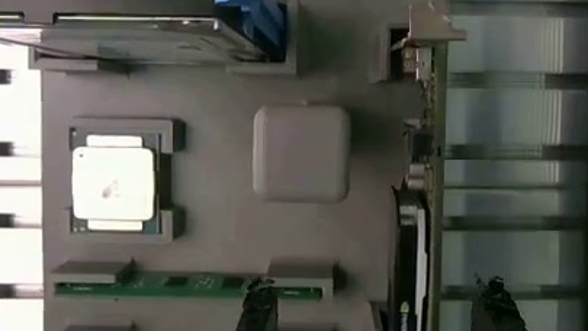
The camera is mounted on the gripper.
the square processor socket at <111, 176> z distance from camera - 293mm.
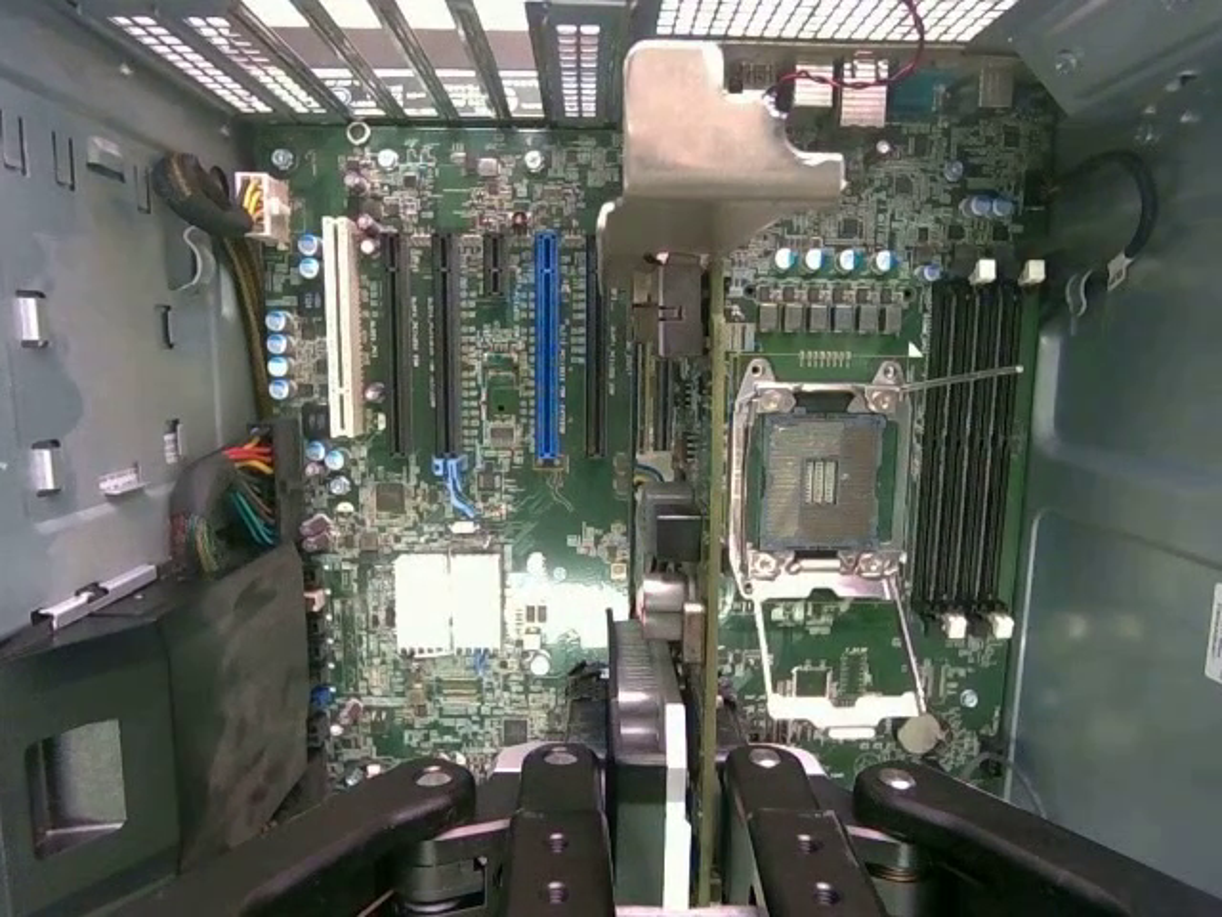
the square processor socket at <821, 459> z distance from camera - 319mm.
